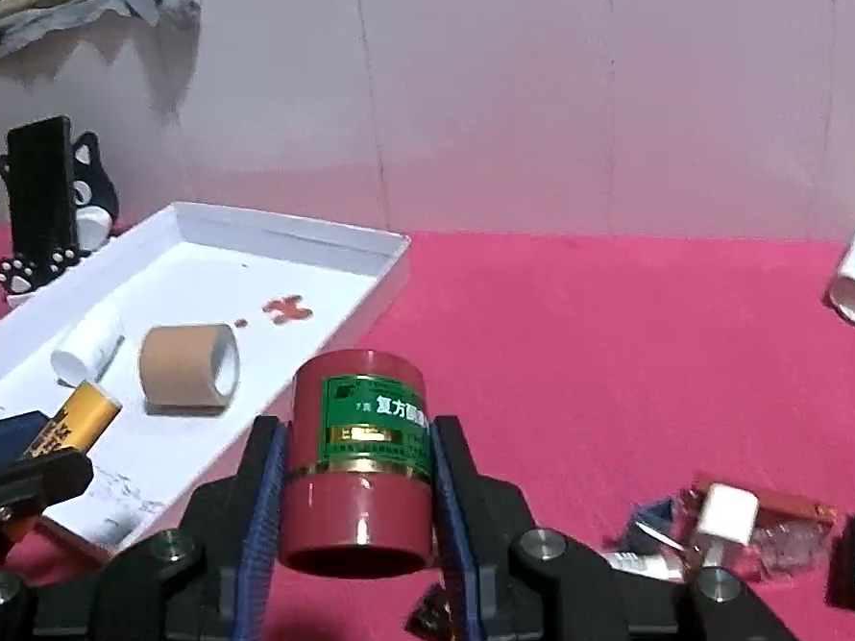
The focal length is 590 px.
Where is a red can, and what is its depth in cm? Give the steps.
Location: (358, 464)
Endpoints: (287, 464), (430, 464)
Apparent span = 430 - 287 = 143 px
Physical span ~ 2.6 cm
Depth = focal length * physical span / apparent span = 590 * 2.6 / 143 = 10.7 cm
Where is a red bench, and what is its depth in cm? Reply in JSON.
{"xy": [649, 357], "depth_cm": 33.7}
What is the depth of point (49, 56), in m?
0.54
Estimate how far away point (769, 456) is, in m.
0.25
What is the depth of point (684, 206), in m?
0.43
